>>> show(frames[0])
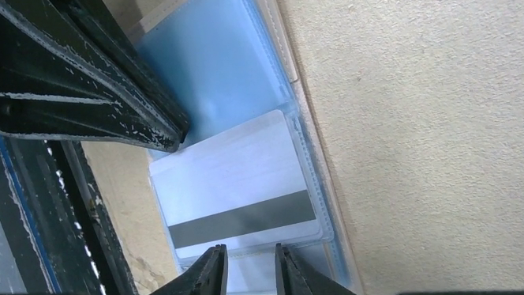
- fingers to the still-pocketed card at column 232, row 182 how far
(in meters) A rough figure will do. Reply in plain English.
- Straight-line range from the fingertips to the still-pocketed card at column 232, row 182: 0.03 m.
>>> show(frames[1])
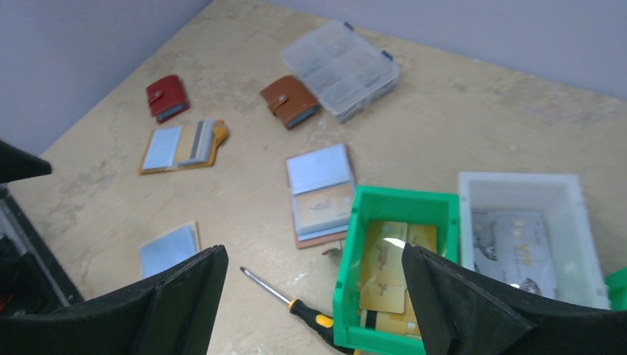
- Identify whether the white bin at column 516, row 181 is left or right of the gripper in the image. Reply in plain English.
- The lateral correction needed for the white bin at column 516, row 181 is to the right.
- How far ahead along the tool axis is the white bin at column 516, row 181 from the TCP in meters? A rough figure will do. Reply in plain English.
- Looking down the gripper's axis, the fingertips are behind the white bin at column 516, row 181 by 0.16 m.
